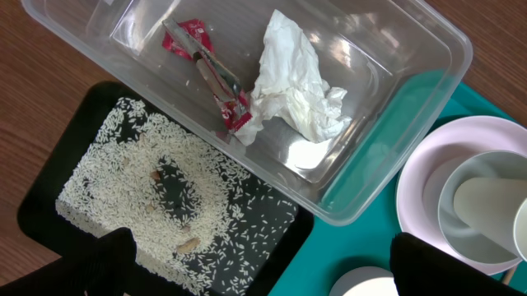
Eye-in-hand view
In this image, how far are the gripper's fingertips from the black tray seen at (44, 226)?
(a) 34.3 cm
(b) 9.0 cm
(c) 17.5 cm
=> a
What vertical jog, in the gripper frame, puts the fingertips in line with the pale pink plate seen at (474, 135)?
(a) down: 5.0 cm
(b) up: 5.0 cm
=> a
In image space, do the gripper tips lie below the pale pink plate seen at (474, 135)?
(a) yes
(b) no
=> a
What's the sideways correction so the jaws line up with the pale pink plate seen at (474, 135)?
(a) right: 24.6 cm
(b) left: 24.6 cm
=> a
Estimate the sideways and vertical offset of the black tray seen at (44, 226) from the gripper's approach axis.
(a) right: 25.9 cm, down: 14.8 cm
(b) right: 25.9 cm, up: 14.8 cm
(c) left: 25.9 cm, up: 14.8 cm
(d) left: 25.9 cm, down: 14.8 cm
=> d
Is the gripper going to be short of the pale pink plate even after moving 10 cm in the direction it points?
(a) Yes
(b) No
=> a
